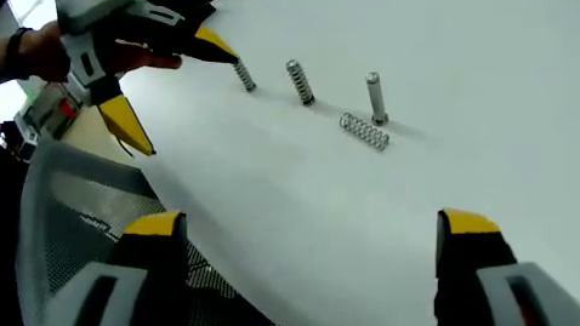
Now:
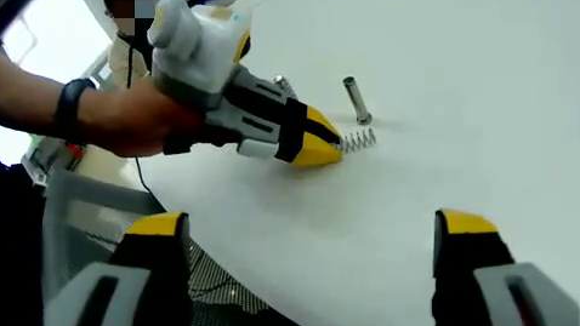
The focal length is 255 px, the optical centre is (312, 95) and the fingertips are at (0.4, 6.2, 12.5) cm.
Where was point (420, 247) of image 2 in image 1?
[423, 248]
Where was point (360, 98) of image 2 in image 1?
[381, 97]
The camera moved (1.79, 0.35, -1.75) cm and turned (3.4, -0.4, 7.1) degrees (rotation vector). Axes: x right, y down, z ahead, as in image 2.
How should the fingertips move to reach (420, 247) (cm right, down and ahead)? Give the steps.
Same point in image 1: (423, 248)
Lens distortion: too large to triangulate
Depth: about 15.4 cm
Right of the camera: about 8.1 cm
Down from the camera: about 11.4 cm
From the fingertips = (right, down, depth) - fingertips = (8.1, 11.4, 15.4) - (0.4, 6.2, 12.5) = (7.7, 5.2, 2.9) cm
Is that point where the fingertips would close? no
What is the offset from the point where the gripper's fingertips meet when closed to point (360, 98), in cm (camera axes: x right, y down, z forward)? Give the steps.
Same point in image 1: (381, 97)
Lens distortion: small
Corrected for the turn = (381, 97) rotated by (-3.4, 0.4, -7.1) degrees = (384, 103)
Shift in x = 384 - 360 = 24 px
Pixels from centre = 384 - 312 = 72 px
Depth = (focal length * move right - pixels from centre * move ahead) / shift = (255 * 1.79 - 72 * (-1.75)) / 24 = (456.45 - (-126)) / 24 = 582.45 / 24 = 24.3 cm
Right of the camera = (x - centre x) * depth / focal length = (360 - 312) * 24.3 / 255 = 4.6 cm
Down from the camera = (y - centre y) * depth / focal length = (98 - 95) * 24.3 / 255 = 0.3 cm
From the fingertips = (right, down, depth) - fingertips = (4.6, 0.3, 24.3) - (0.4, 6.2, 12.5) = (4.2, -5.9, 11.8) cm
Is that point where the fingertips would close? no
